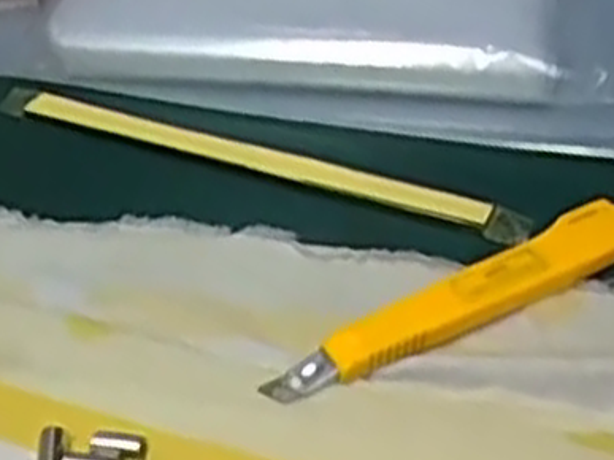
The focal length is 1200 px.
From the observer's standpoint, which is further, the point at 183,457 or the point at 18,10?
the point at 18,10

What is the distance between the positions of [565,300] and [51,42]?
0.222 meters

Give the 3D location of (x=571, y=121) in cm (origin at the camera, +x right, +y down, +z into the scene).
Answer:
(9.5, -3.9, 42.9)

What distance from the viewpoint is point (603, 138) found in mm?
423

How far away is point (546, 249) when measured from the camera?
37.3 centimetres

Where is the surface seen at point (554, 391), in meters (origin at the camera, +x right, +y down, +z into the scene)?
(0.071, 0.046, 0.339)

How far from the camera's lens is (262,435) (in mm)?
336

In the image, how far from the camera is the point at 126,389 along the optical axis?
35.0cm

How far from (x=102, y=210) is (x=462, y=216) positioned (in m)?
0.122

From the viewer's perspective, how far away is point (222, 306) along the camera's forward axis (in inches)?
14.83

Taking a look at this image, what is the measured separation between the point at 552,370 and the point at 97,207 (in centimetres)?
16.5

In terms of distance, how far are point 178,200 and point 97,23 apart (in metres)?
0.102

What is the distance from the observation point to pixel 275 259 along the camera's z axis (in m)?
0.391

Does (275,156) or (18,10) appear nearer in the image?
(275,156)

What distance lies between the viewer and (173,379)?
354 mm

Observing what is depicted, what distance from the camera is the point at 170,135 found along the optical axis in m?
0.438

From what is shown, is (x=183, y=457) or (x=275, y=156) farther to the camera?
(x=275, y=156)

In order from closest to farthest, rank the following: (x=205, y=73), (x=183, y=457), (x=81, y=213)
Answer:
(x=183, y=457) → (x=81, y=213) → (x=205, y=73)

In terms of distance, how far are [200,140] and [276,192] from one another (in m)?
0.042

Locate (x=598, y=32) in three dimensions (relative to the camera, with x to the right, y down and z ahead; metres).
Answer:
(0.108, -0.073, 0.441)

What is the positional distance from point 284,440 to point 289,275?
0.069 metres

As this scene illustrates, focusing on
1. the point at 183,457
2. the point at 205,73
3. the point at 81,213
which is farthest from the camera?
the point at 205,73

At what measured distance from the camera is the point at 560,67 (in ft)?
1.434
